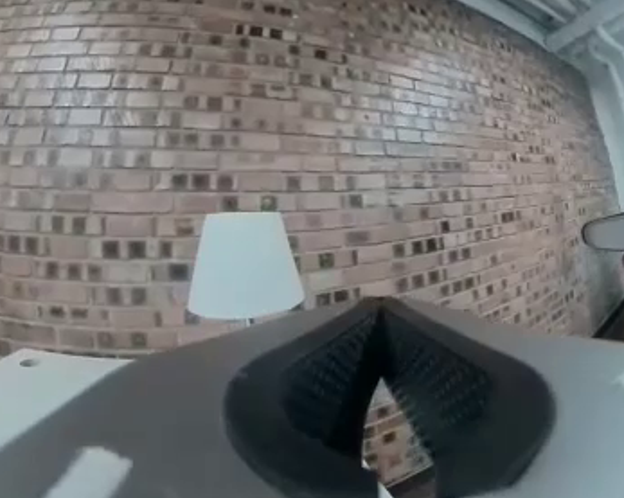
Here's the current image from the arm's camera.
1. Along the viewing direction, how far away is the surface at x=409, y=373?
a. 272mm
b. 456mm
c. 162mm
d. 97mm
d
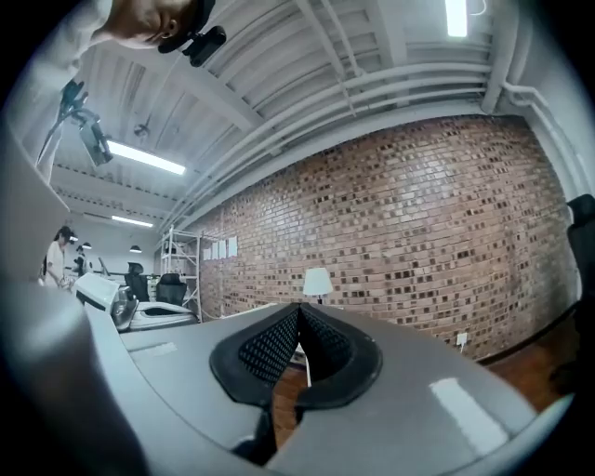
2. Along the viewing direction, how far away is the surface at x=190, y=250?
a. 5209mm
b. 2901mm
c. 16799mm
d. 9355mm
b
